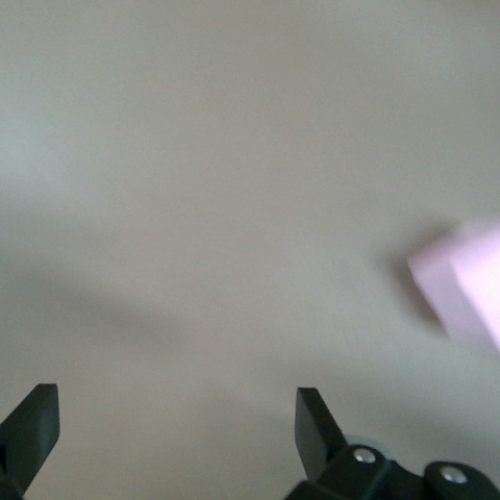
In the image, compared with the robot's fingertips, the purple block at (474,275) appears higher.
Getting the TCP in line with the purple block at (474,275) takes 19.9 cm to the right and 3.7 cm up.
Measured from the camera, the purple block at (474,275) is 27.9 cm away.
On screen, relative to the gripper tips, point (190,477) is lower.
